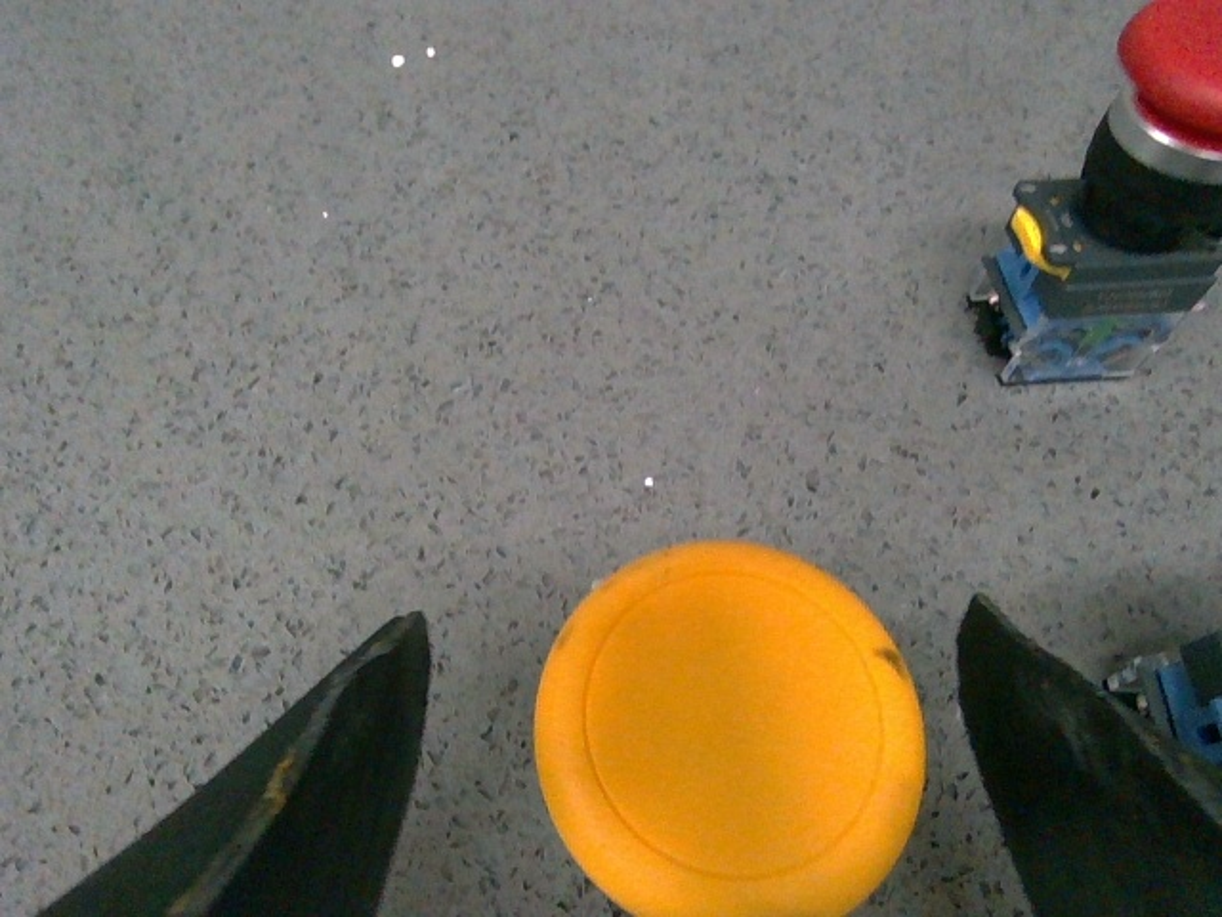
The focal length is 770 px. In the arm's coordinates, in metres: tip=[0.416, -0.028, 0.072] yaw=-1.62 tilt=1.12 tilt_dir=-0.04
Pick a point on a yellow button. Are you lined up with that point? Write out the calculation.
Yellow button: at (730, 723)
Going straight down, the gripper lands at: (677, 630)
Error right in the image ~ 0.003 m
Error up in the image ~ -0.019 m
Image right, in the arm's axes = (cos(yaw), sin(yaw)) = (cos(-1.62), sin(-1.62)) = (-0.049, -0.999)
Image up, in the arm's axes = (-sin(yaw), cos(yaw)) = (0.999, -0.049)
Move = error right * image right + error up * image up = 0.003 * (-0.049, -0.999) + (-0.019) * (0.999, -0.049) = (-0.019, -0.002) m
Target = tip + move = (0.416, -0.028) + (-0.019, -0.002) = (0.397, -0.030) m
Length of the move = sqrt((-0.019)**2 + (-0.002)**2) = 0.019 m
Lined up (within 0.02 m)? 0.019 < 0.02, so yes
